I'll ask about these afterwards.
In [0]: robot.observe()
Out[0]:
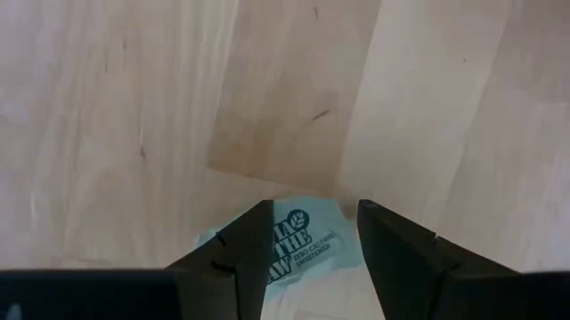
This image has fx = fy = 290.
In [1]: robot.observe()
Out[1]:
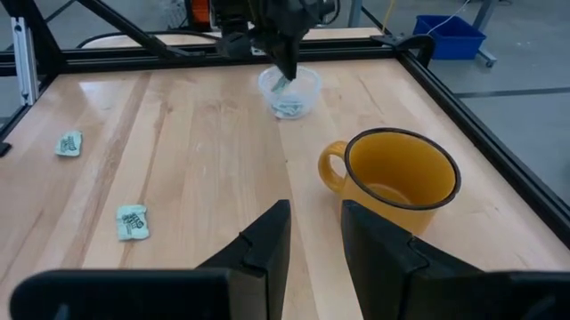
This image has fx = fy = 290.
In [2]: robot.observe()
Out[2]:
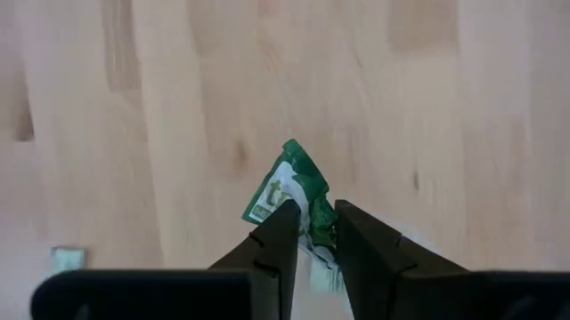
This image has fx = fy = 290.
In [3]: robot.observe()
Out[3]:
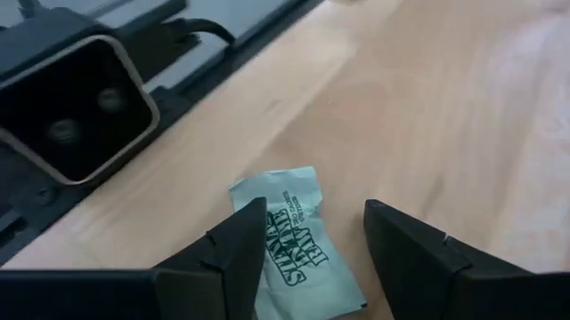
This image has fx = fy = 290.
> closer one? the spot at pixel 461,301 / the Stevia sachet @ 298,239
the spot at pixel 461,301
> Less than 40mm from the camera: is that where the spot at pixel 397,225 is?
no
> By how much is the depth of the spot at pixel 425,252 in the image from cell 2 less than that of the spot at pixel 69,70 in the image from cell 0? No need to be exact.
26mm
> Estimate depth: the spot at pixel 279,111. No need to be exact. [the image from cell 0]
100mm
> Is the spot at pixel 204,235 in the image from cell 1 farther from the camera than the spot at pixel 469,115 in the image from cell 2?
yes
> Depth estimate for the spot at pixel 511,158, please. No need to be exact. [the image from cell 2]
201mm
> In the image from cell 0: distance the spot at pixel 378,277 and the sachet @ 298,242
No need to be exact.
30mm
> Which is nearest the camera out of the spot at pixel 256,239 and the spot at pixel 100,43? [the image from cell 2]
the spot at pixel 256,239
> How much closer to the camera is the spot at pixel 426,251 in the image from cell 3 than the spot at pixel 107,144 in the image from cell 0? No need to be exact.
30mm
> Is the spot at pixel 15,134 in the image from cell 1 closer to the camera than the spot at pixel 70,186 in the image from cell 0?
no
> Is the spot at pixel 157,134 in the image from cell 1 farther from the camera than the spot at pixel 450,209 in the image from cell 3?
yes
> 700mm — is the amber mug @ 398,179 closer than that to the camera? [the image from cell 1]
yes
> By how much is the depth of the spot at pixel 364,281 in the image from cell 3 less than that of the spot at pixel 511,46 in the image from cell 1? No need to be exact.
2700mm
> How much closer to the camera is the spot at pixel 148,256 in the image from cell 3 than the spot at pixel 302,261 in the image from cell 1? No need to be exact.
188mm
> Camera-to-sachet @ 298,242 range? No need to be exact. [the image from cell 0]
106mm
